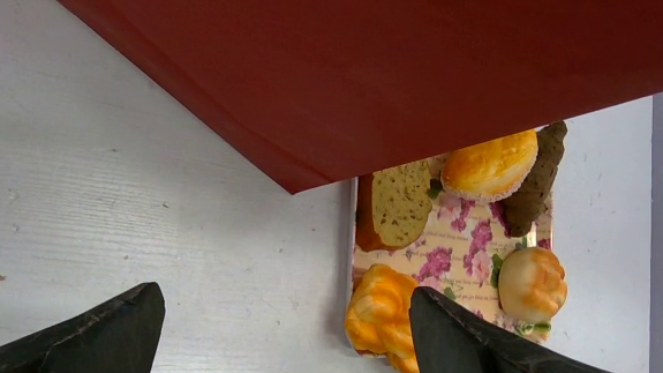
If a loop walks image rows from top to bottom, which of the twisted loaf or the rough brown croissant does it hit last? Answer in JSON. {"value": "the twisted loaf"}
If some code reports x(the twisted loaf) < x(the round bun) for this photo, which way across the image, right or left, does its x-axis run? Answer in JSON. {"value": "right"}
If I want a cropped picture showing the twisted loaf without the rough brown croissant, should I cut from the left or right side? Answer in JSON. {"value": "right"}
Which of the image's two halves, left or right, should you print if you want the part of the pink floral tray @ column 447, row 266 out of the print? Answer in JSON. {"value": "left"}
